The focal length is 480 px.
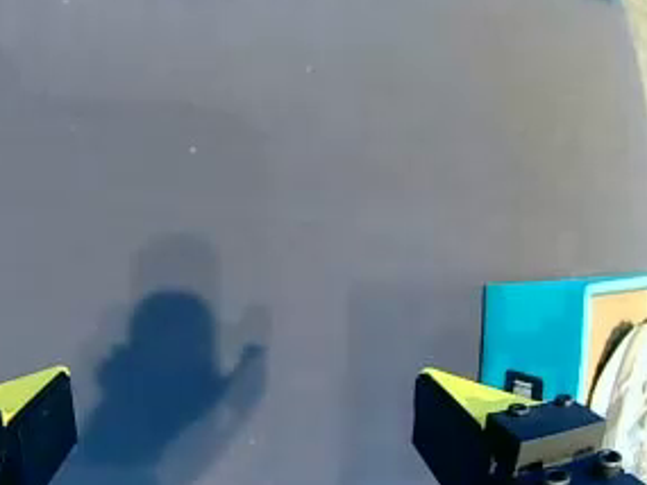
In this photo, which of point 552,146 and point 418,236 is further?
point 552,146

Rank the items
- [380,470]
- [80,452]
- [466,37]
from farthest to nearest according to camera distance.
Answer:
[466,37]
[380,470]
[80,452]

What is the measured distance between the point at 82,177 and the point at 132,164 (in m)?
0.045

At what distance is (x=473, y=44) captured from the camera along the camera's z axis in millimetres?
474

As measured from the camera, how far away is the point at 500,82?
1.577 ft

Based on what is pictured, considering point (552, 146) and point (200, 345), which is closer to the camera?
point (200, 345)

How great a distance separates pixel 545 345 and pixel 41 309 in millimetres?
421

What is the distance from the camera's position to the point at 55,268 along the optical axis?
351 mm

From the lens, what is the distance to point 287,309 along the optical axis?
40.4cm

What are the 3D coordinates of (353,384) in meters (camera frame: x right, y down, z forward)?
(0.029, 0.127, 0.418)

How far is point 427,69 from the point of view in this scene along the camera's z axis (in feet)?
1.493

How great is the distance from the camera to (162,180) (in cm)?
37.9

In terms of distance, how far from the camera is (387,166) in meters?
0.436

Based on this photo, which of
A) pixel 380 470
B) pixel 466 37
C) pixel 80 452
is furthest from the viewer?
pixel 466 37

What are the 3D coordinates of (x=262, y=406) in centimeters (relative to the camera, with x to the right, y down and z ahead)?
(-4.9, 14.3, 39.5)

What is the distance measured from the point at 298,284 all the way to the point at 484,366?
8.18 inches

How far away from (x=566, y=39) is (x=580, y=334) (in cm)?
39.4

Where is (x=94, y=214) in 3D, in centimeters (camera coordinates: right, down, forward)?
(-18.8, -2.2, 36.2)

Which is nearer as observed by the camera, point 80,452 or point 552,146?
point 80,452

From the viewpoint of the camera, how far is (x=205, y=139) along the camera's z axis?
15.40 inches

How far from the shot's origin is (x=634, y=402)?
0.442 metres

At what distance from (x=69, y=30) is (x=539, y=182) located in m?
0.502

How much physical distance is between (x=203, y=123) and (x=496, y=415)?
36.0 cm
